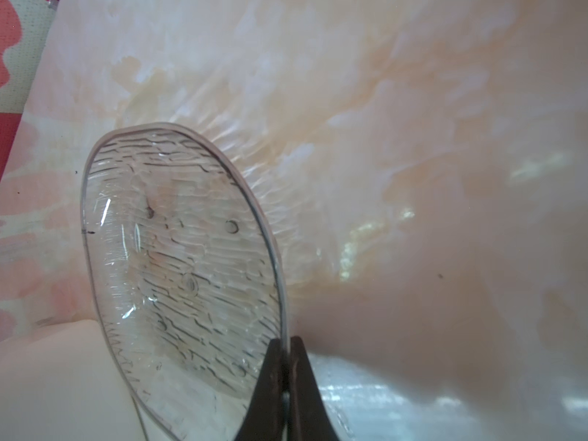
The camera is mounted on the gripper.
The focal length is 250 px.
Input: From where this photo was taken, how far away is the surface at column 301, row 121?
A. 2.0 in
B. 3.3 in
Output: B. 3.3 in
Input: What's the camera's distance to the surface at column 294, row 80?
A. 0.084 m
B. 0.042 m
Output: A. 0.084 m
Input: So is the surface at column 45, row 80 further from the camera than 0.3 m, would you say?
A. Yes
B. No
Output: B. No
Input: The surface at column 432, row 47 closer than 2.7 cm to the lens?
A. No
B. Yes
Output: A. No
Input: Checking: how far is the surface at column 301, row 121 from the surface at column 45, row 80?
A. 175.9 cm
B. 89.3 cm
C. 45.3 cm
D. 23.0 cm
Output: D. 23.0 cm
